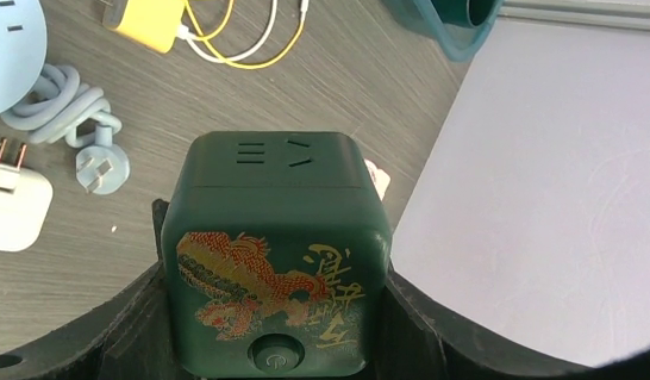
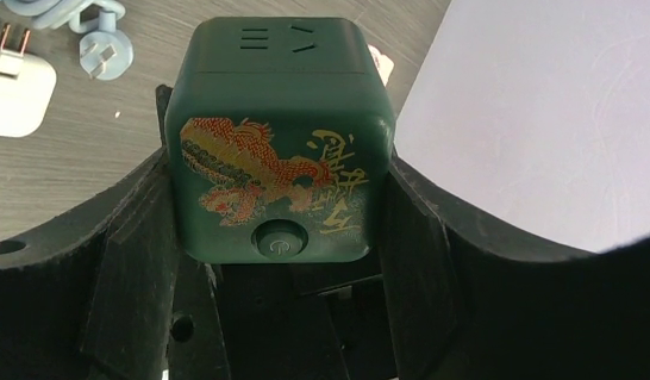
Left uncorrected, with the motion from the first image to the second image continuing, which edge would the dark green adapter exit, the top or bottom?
top
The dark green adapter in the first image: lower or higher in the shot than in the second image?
lower
